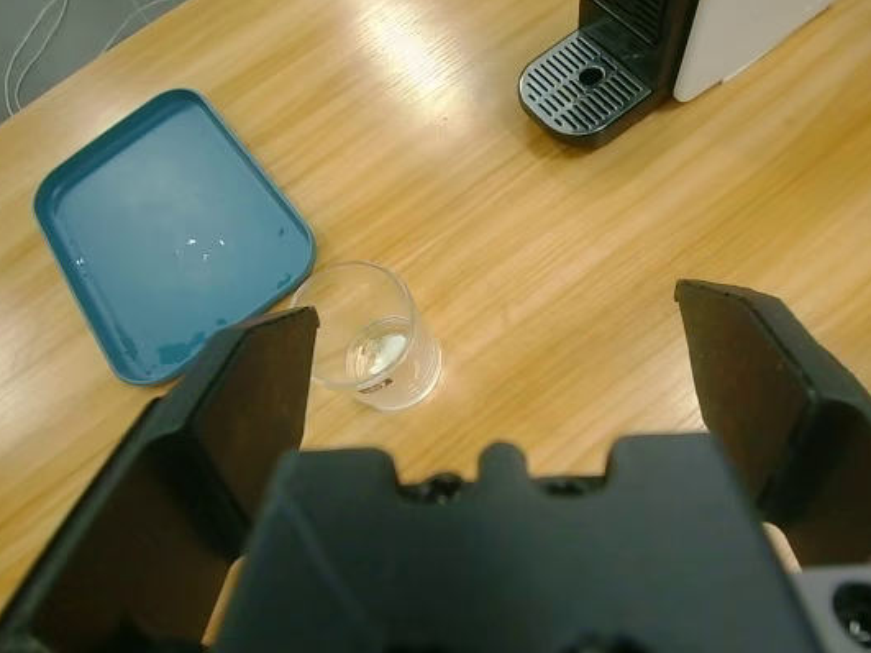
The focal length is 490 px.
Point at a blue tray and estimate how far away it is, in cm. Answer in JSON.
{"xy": [176, 238], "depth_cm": 38.4}
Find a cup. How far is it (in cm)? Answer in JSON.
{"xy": [401, 376], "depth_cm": 28.3}
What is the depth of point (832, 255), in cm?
32.6
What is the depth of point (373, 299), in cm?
35.0
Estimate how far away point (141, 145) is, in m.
0.42
